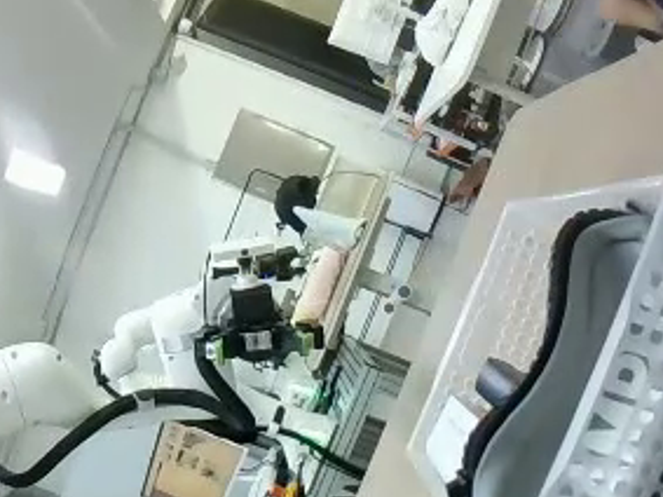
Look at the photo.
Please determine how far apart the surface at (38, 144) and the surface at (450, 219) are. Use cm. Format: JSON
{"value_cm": 241.6}
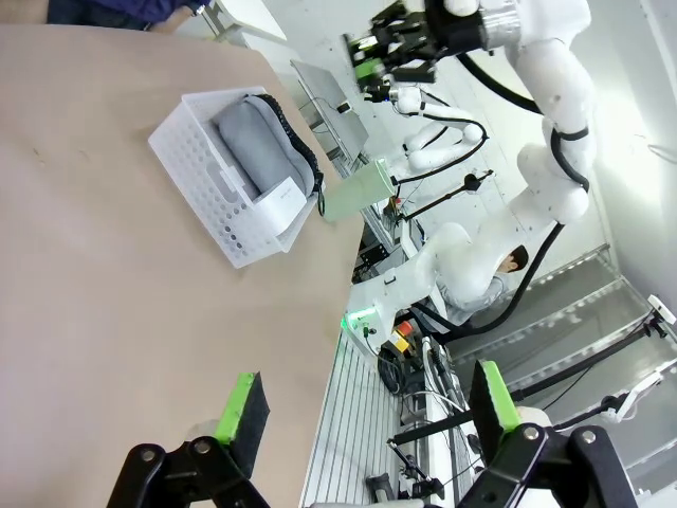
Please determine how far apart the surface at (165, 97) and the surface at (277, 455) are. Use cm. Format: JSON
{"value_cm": 48.0}
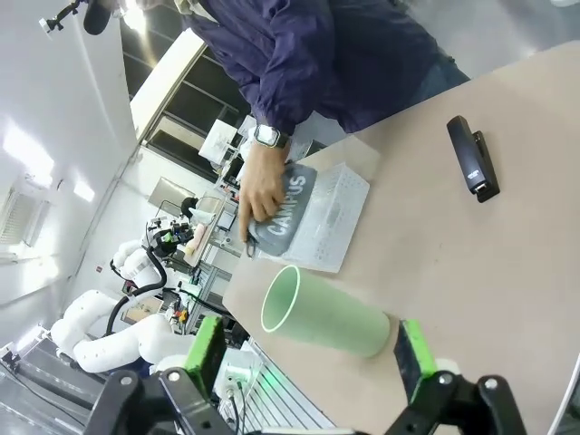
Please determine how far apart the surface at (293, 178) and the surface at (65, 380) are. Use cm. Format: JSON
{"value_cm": 424.2}
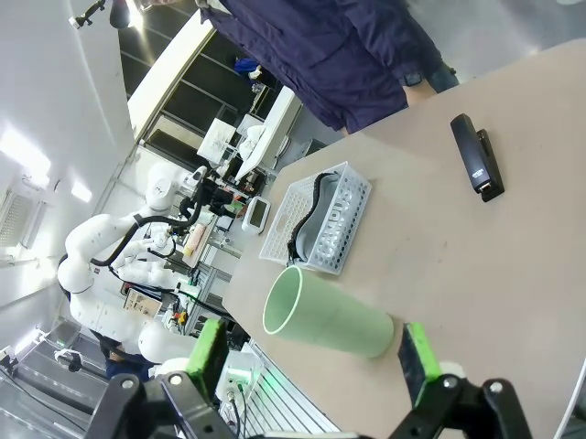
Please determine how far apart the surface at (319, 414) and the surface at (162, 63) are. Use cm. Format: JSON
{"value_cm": 621.2}
